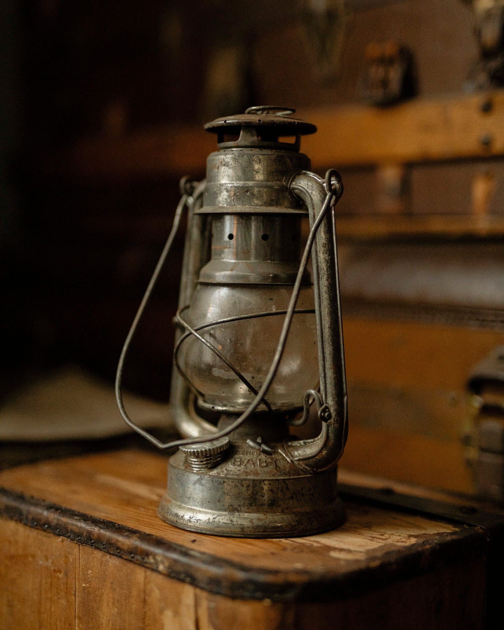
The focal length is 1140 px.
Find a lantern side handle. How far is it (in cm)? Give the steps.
Pixel: (327, 329)
Endpoints: (327, 173), (327, 467)
Size in the image = 467 − 173 = 294 px
Real size ≈ 17.1 cm
Depth = focal length × real size / size in the image = 1140 × 17.1 / 294 = 66.3 cm
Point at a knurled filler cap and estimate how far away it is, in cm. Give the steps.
Pixel: (206, 453)
Endpoints: (187, 459), (229, 445)
Size in the image = √((229 − 187)² + (459 − 445)²) = 44 px
Real size ≈ 2.6 cm
Depth = focal length × real size / size in the image = 1140 × 2.6 / 44 = 67.4 cm
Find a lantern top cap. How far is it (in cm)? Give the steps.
Pixel: (265, 120)
Endpoints: (207, 123), (315, 126)
Size in the image = √((315 − 207)² + (126 − 123)²) = 108 px
Real size ≈ 6.5 cm
Depth = focal length × real size / size in the image = 1140 × 6.5 / 108 = 68.6 cm
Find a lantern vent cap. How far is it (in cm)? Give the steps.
Pixel: (260, 128)
Endpoints: (207, 130), (315, 126)
Size in the image = √((315 − 207)² + (130 − 126)²) = 108 px
Real size ≈ 6.6 cm
Depth = focal length × real size / size in the image = 1140 × 6.6 / 108 = 69.7 cm
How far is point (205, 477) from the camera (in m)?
0.677
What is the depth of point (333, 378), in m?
0.658
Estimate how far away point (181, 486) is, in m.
0.691
